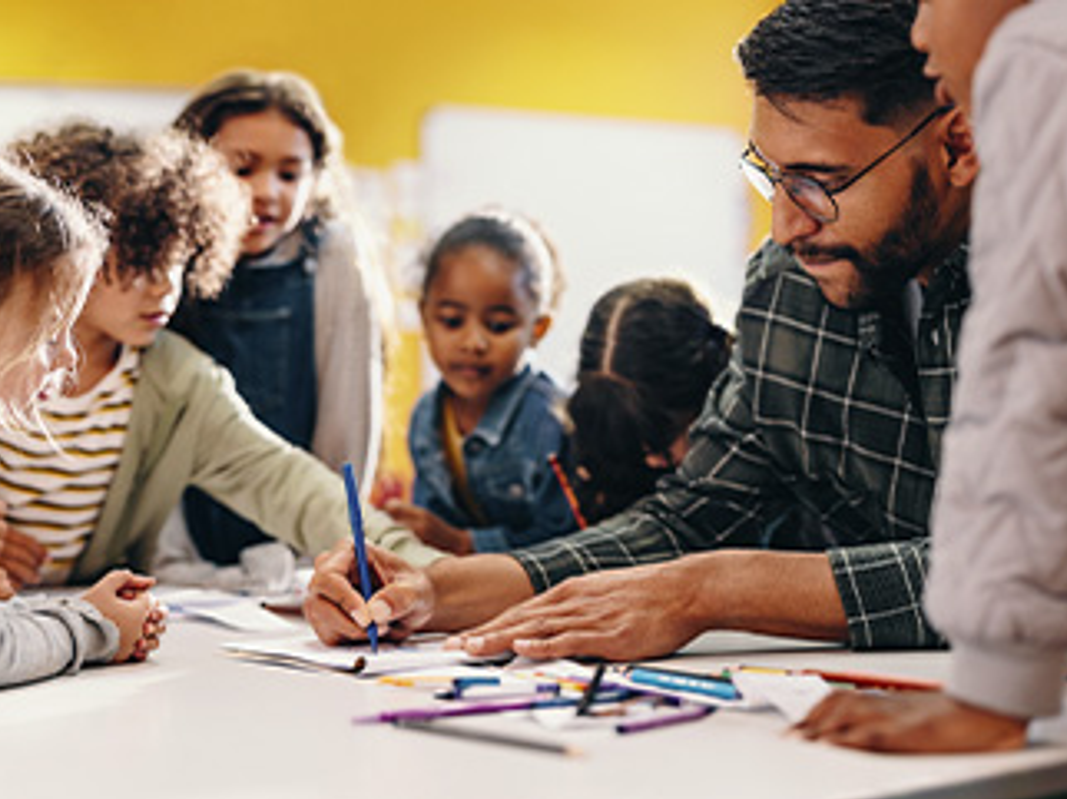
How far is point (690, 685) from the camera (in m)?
1.36
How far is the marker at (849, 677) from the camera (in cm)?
136.8
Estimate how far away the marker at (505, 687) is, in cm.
137.6
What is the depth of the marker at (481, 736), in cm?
118.0
